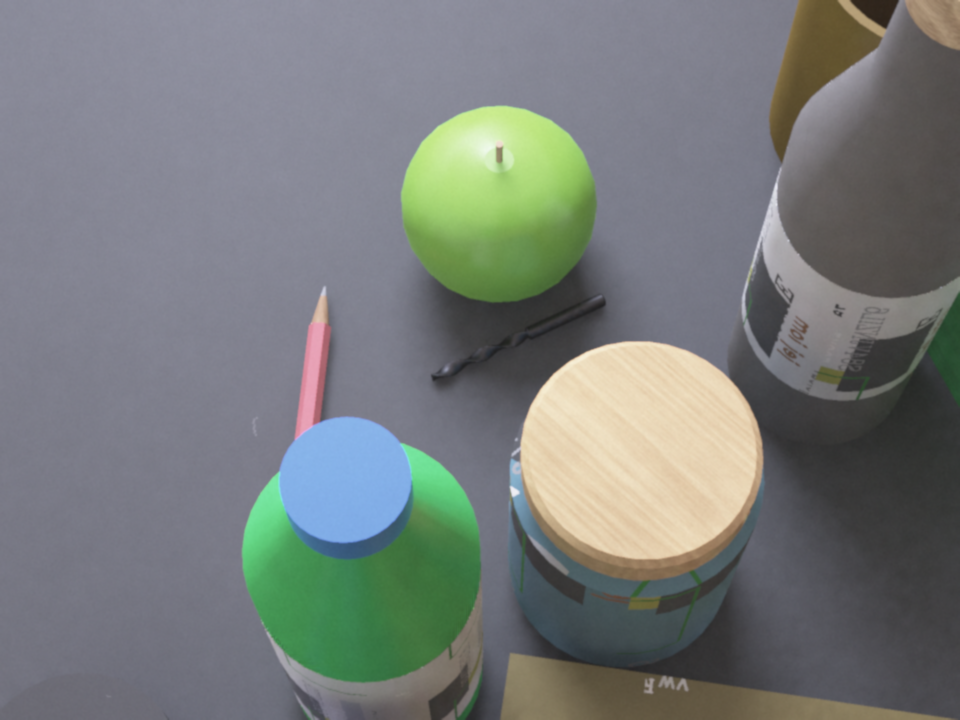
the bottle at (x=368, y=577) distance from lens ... 42.1 cm
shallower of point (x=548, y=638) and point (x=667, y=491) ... point (x=667, y=491)
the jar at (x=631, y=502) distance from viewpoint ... 47.6 cm
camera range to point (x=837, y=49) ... 55.6 cm
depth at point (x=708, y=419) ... 48.5 cm
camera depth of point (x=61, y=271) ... 62.2 cm
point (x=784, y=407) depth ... 57.5 cm
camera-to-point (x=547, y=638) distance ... 56.2 cm
